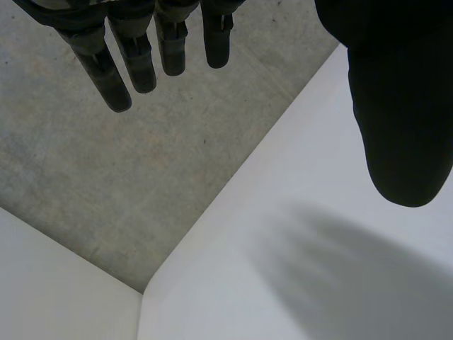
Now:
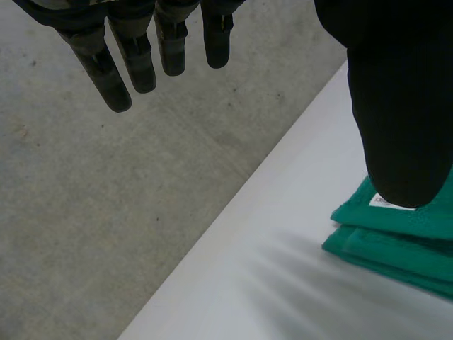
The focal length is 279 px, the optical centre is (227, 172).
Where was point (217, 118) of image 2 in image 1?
[261, 36]
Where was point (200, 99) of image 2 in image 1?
[243, 15]
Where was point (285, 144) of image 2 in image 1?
[334, 61]
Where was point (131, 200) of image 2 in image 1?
[178, 123]
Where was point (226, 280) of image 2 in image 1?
[282, 184]
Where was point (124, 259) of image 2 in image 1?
[175, 179]
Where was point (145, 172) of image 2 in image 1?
[190, 94]
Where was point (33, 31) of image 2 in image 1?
out of view
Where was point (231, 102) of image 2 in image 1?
[276, 17]
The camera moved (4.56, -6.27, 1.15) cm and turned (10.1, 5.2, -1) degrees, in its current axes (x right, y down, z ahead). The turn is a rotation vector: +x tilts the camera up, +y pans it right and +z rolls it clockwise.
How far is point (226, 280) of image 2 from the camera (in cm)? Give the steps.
Same point in image 1: (282, 184)
Lens distortion: small
Without the rotation = (282, 184) rotated by (-10.1, -5.2, 1) degrees = (256, 234)
Parallax in y = 234 - 280 = -46 px
Pixels from centre = 234 - 172 = 62 px
Depth = (focal length * move down - pixels from centre * move ahead) / parallax = (279 * (-6.27) - 62 * 1.15) / (-46) = (-1749.33 - 71.3) / (-46) = -1820.63 / (-46) = 39.6 cm
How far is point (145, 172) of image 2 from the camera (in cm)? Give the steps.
Same point in image 1: (190, 94)
Lens distortion: small
Without the rotation = (190, 94) rotated by (-10.1, -5.2, 1) degrees = (166, 143)
Parallax in y = 143 - 172 = -29 px
Pixels from centre = 143 - 172 = -29 px
Depth = (focal length * move down - pixels from centre * move ahead) / parallax = (279 * (-6.27) - (-29) * 1.15) / (-29) = (-1749.33 - (-33.35)) / (-29) = -1715.98 / (-29) = 59.2 cm
